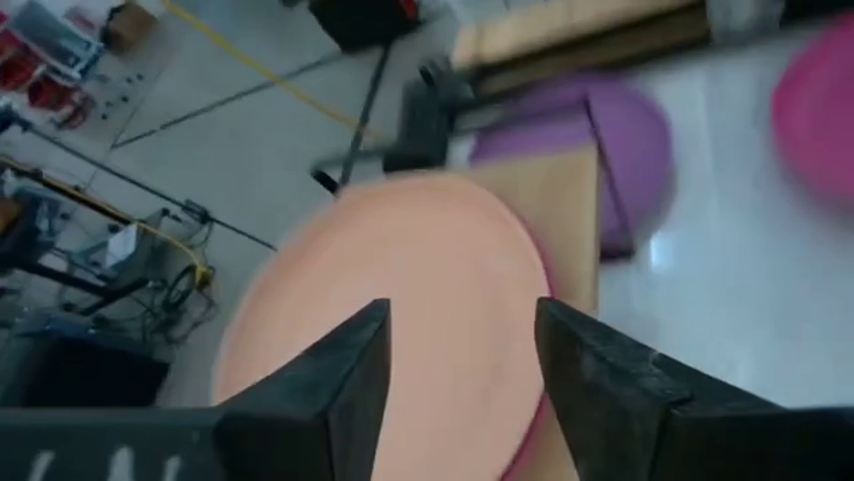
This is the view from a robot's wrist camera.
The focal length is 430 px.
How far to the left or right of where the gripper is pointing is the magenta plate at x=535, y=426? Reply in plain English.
The left/right displacement of the magenta plate at x=535, y=426 relative to the tool tip is 3.4 cm right.
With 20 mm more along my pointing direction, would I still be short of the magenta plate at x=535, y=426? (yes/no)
Yes.
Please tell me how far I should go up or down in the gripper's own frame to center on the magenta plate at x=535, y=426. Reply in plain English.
The up/down move of the end effector in its own frame that lines it up with the magenta plate at x=535, y=426 is 8.0 cm down.
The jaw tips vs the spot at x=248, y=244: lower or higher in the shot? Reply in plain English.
In the shot, the jaw tips appear lower than the spot at x=248, y=244.
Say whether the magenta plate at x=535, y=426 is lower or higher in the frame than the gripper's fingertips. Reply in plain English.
In the frame, the magenta plate at x=535, y=426 appears lower than the gripper's fingertips.
